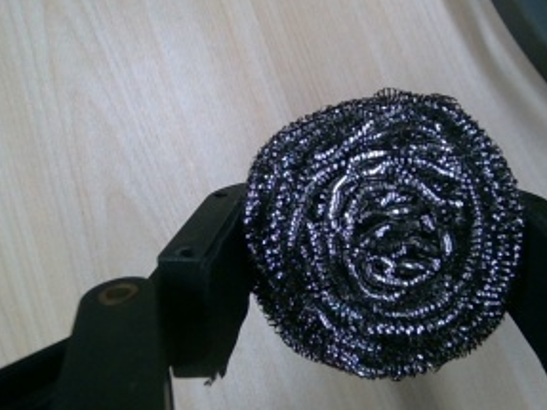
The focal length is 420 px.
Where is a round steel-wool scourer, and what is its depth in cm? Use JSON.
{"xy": [384, 206], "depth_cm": 6.3}
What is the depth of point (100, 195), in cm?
16.4
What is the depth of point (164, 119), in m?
0.164
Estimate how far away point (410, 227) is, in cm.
6.3
